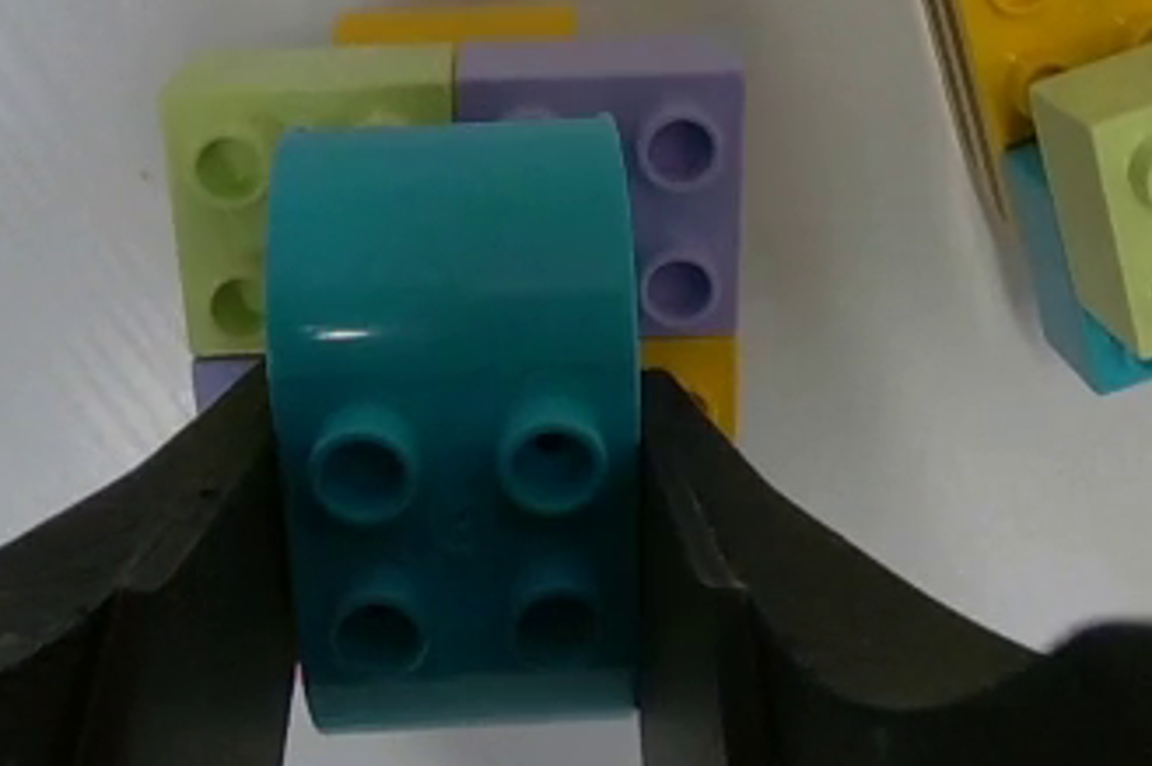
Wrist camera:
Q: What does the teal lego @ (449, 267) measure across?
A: In reality, the teal lego @ (449, 267) is 0.031 metres wide.
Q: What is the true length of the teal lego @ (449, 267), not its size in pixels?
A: Lengthwise, the teal lego @ (449, 267) comes in at around 0.055 metres.
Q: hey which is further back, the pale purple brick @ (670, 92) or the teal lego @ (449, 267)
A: Of the pale purple brick @ (670, 92) and the teal lego @ (449, 267), the more distant from the viewpoint is the pale purple brick.
